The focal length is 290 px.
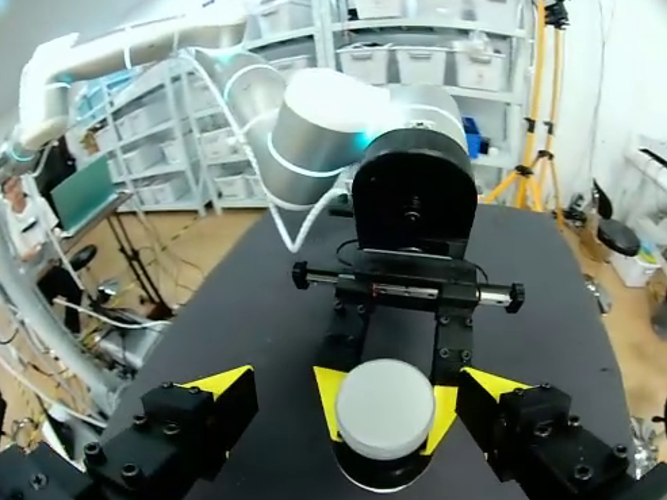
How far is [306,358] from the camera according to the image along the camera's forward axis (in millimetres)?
332

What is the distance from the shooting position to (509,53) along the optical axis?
4.017 ft

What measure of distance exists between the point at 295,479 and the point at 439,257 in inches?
9.70

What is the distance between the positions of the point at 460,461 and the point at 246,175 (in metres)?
2.08

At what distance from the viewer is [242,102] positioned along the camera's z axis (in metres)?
0.37

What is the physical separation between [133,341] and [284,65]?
5.606ft

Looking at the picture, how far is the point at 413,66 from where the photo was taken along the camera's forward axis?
4.305 feet

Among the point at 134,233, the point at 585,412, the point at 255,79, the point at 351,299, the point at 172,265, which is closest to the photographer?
the point at 351,299

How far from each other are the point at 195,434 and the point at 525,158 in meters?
1.77

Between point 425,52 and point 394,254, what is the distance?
5.191 ft

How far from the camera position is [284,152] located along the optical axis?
0.30 m

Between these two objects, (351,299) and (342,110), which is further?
(342,110)

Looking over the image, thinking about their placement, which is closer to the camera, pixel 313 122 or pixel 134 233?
pixel 313 122

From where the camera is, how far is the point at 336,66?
58.11 inches

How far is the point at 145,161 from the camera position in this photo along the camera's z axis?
237.6 cm

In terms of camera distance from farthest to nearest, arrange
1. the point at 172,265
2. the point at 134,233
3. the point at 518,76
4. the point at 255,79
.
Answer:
the point at 134,233 → the point at 172,265 → the point at 518,76 → the point at 255,79

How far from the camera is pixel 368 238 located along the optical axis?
17.3cm

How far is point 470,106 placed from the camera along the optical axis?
1.69m

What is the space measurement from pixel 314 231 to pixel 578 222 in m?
2.44

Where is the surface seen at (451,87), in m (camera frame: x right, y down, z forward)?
(0.634, -0.943, 1.327)

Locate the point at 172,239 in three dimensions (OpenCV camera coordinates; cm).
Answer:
(-136.8, -11.2, 214.8)

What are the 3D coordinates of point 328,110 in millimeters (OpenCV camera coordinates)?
(-8, -140, 262)

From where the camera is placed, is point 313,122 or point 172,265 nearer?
point 313,122
